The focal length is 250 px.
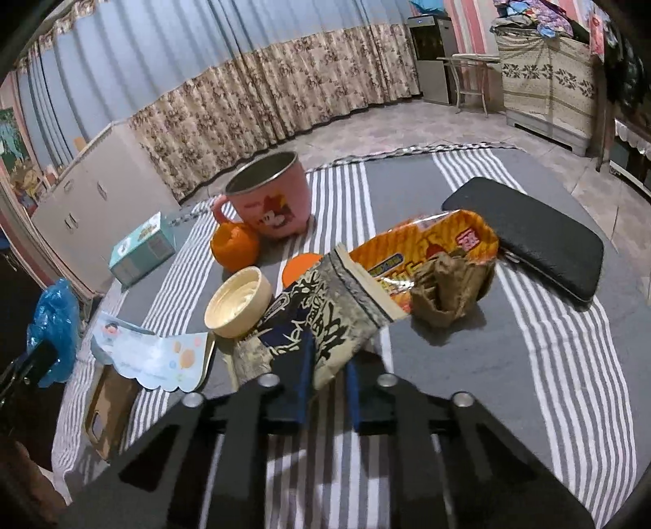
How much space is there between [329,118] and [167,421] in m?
2.582

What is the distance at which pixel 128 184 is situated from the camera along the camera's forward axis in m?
1.176

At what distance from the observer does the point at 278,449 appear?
0.113m

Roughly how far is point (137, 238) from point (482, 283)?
1.314ft

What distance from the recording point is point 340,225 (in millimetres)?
232

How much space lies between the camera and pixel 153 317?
0.730 feet

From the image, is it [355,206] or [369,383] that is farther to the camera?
[355,206]

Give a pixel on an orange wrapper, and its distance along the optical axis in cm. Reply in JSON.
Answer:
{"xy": [431, 244], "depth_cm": 16.7}

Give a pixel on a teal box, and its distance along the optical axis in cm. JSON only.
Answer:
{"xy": [142, 250], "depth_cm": 28.3}

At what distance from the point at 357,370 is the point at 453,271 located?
0.076 meters

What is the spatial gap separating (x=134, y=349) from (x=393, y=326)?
0.750ft

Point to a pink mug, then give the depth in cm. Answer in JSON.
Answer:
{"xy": [268, 195], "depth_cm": 20.7}

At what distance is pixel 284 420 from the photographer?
2.50 inches

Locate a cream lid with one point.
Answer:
(237, 303)

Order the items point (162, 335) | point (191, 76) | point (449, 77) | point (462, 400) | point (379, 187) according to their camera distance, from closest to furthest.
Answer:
point (462, 400), point (162, 335), point (379, 187), point (191, 76), point (449, 77)

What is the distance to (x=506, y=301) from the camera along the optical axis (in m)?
0.133

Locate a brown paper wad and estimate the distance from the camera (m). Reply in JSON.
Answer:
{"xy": [444, 293], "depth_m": 0.126}

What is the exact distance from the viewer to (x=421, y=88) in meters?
2.104

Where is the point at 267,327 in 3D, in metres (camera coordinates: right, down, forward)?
(-0.039, 0.040, 0.160)

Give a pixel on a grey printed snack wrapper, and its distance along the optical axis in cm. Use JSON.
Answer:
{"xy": [326, 322], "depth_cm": 12.4}

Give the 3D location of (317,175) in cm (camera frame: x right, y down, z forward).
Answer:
(-1.2, -12.0, 31.3)

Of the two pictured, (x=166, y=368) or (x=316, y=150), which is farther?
(x=316, y=150)

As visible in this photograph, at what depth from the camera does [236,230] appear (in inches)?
8.45
